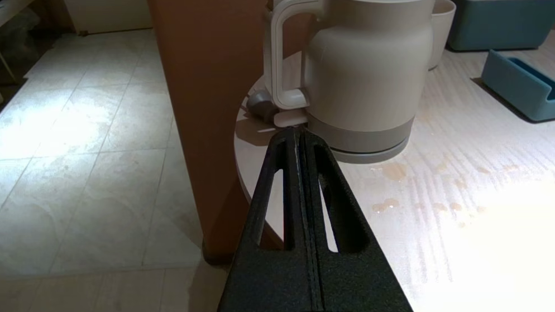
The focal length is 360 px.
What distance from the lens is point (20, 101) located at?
198.2 centimetres

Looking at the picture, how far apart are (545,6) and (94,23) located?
2.971 metres

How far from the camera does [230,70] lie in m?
0.750

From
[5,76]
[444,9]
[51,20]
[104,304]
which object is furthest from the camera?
[51,20]

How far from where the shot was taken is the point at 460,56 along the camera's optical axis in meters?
0.662

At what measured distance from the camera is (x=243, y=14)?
67.3 cm

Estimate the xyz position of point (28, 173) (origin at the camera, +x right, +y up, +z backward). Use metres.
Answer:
(-1.101, -0.079, -1.560)

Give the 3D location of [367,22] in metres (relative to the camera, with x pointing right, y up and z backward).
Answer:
(0.086, 0.129, -0.351)

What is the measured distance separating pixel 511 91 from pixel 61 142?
5.992 feet

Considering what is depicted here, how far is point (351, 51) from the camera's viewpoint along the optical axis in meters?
0.369

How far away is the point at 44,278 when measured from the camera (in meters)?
1.187

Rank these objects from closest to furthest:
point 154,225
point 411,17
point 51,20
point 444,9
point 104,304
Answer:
1. point 411,17
2. point 444,9
3. point 104,304
4. point 154,225
5. point 51,20

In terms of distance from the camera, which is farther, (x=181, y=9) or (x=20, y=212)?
(x=20, y=212)

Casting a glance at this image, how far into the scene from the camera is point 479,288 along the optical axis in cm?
33.2

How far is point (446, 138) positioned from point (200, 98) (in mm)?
505

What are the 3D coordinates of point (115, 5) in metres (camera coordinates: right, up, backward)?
(-1.233, 1.148, -2.719)

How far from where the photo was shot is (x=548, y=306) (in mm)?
317

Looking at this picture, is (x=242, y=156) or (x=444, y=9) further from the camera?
(x=444, y=9)

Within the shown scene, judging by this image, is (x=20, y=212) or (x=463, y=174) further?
(x=20, y=212)

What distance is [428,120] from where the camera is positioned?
524 mm

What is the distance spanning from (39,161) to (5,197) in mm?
222

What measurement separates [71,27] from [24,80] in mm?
839

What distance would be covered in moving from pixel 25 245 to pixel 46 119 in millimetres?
833
